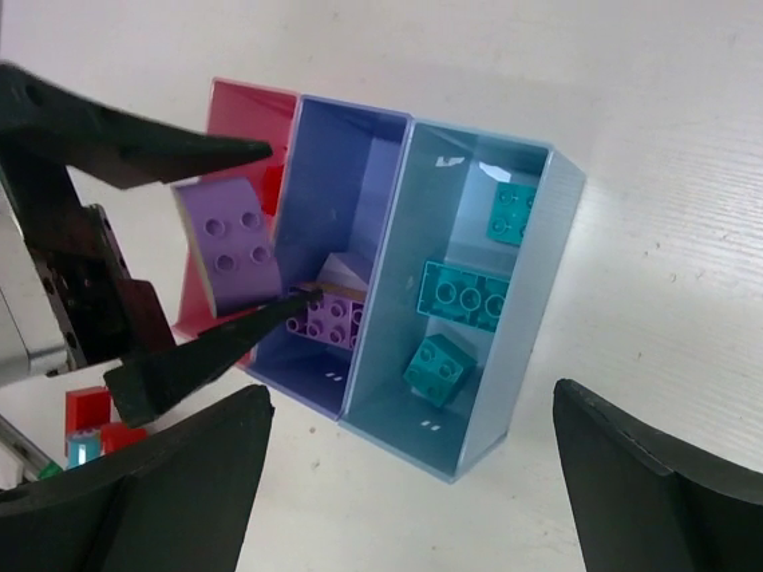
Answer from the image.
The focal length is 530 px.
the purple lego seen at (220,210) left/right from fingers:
left: 87 millimetres
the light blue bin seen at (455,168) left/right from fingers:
right: 21 millimetres
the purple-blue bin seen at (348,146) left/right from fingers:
left: 44 millimetres
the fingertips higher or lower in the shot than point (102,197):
lower
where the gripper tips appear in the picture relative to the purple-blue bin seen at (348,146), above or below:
below
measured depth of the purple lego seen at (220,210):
234 millimetres
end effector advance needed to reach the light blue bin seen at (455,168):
182 millimetres
